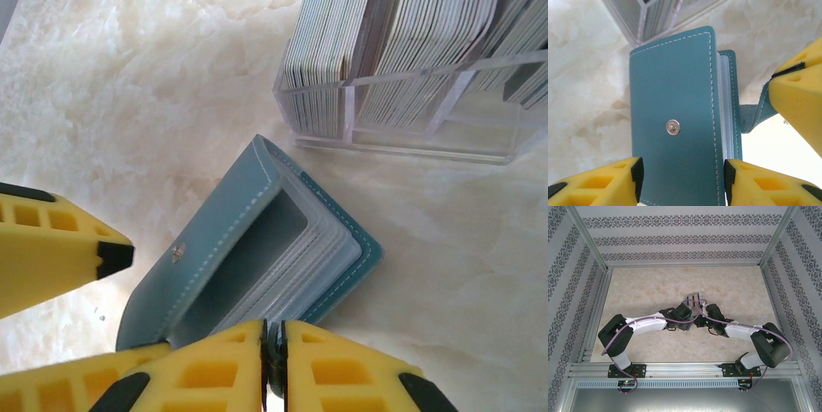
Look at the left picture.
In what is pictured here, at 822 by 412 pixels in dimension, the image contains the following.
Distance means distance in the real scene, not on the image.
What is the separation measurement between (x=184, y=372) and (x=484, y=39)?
9.7 centimetres

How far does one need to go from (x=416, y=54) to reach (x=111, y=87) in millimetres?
270

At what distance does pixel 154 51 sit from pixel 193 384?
25.6 centimetres

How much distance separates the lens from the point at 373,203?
142mm

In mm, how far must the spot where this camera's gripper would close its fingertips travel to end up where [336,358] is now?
27

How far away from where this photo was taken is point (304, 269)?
0.119 meters

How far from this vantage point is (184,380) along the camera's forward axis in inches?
2.63

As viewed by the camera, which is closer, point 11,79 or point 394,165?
point 394,165

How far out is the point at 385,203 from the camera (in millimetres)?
139

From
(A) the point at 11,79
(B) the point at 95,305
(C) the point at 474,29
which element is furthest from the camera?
(A) the point at 11,79

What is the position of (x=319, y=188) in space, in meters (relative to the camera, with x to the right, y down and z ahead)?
(0.020, -0.009, 0.150)

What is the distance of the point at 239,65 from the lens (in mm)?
204

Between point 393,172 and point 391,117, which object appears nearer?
point 391,117

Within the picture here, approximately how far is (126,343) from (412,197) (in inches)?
4.89

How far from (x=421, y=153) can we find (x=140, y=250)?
17.1 cm

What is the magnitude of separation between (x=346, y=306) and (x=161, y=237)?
0.122 m

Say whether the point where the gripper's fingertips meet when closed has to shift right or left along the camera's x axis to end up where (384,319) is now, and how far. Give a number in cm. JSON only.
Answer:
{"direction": "right", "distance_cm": 4.2}

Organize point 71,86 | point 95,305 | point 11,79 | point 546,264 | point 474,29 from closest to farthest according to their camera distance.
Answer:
1. point 474,29
2. point 546,264
3. point 95,305
4. point 71,86
5. point 11,79

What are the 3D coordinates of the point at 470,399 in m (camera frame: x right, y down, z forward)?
(0.065, 0.062, 0.110)

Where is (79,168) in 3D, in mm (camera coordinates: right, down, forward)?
(-161, -34, 276)

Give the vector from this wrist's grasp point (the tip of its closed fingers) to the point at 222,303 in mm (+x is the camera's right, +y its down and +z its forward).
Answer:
(-20, 0, 35)

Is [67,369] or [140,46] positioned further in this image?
[140,46]

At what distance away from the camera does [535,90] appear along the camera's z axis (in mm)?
88

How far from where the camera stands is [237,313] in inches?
4.85

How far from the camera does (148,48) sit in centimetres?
26.4

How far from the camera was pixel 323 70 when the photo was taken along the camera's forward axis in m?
0.103

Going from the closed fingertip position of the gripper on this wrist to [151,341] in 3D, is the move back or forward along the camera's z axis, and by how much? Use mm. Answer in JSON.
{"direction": "forward", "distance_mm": 22}
